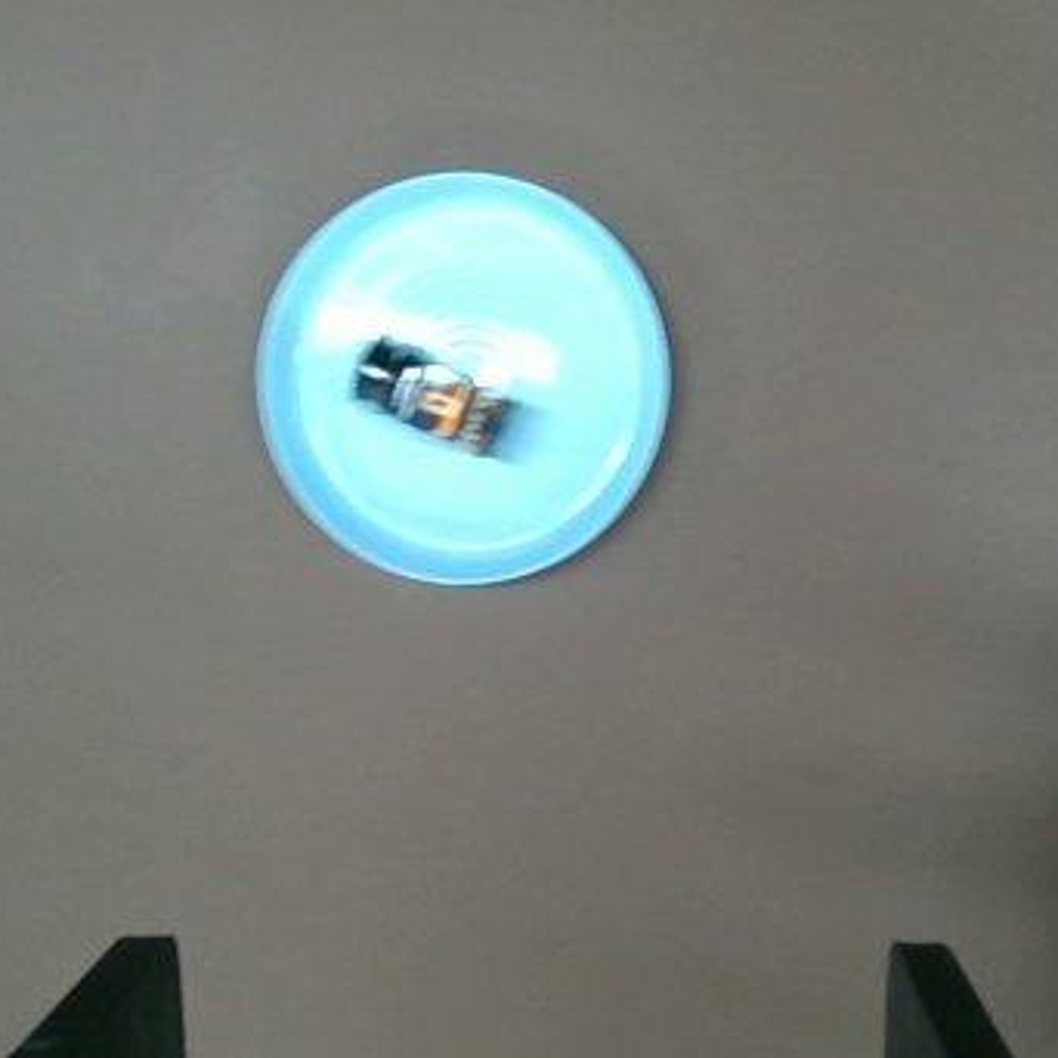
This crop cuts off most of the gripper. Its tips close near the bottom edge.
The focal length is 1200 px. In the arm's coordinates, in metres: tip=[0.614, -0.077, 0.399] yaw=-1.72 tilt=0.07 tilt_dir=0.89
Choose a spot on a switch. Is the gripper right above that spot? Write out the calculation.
Switch: pixel (428, 406)
Where the gripper would land: (642, 641)
Error right in the image: about -0.091 m
Error up in the image: about 0.109 m
Image right, in the arm's axes = (cos(yaw), sin(yaw)) = (cos(-1.72), sin(-1.72)) = (-0.149, -0.989)
Image up, in the arm's axes = (-sin(yaw), cos(yaw)) = (0.989, -0.149)
Move = error right * image right + error up * image up = -0.091 * (-0.149, -0.989) + 0.109 * (0.989, -0.149) = (0.121, 0.074) m
New position = tip + move = (0.614, -0.077) + (0.121, 0.074) = (0.735, -0.003) m
Length of the move = sqrt(0.121^2 + 0.074^2) = 0.142 m
Lined up (within 0.02 m)? 0.142 >= 0.02, so no
